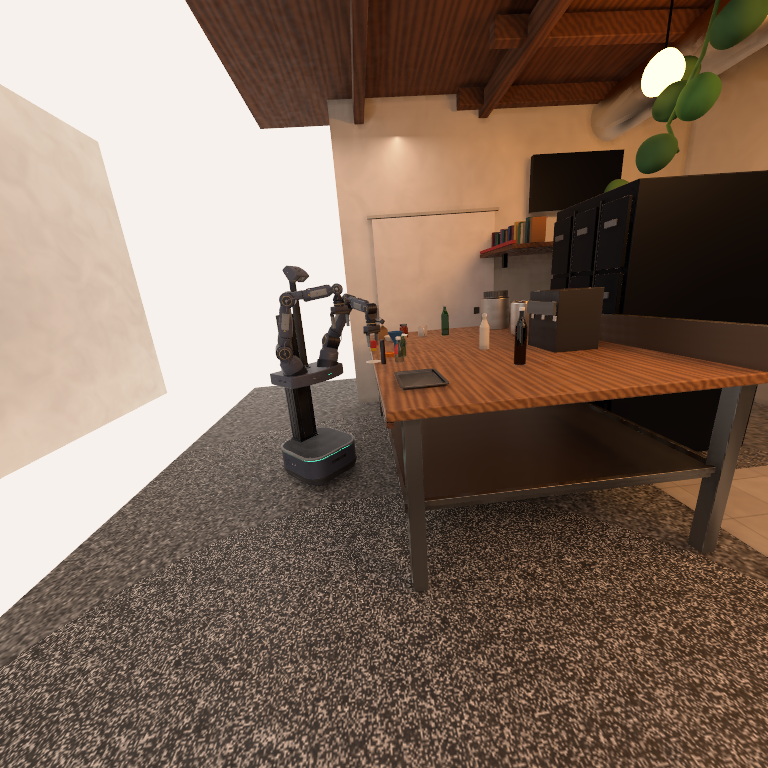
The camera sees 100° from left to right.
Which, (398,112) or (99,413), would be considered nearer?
(398,112)

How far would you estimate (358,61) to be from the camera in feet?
7.834

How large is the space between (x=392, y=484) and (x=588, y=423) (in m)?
1.351

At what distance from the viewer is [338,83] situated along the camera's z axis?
2.960 metres

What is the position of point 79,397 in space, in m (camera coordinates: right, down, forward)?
(-3.530, 0.157, 3.700)

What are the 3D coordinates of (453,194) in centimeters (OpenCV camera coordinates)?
(76.5, -208.6, 351.3)

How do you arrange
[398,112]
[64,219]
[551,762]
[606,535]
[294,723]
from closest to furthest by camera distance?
[551,762], [294,723], [606,535], [398,112], [64,219]

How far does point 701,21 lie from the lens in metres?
2.303

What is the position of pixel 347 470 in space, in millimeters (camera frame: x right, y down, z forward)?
(-289, 684, 2525)

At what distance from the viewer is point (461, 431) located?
2058 millimetres

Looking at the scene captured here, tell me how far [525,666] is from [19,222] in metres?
5.364

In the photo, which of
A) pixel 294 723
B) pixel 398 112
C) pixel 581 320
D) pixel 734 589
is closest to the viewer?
pixel 294 723

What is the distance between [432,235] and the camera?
3.558 m

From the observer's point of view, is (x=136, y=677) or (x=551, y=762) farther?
(x=136, y=677)

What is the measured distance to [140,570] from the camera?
5.606 ft

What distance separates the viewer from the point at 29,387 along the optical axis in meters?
3.162

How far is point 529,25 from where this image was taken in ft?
7.628

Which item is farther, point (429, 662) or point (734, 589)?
point (734, 589)

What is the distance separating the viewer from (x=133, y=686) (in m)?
1.180

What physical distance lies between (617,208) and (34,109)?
19.048ft

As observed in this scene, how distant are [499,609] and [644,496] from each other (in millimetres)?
1298

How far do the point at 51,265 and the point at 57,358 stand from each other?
3.385 ft

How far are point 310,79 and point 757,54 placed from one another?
407.5cm
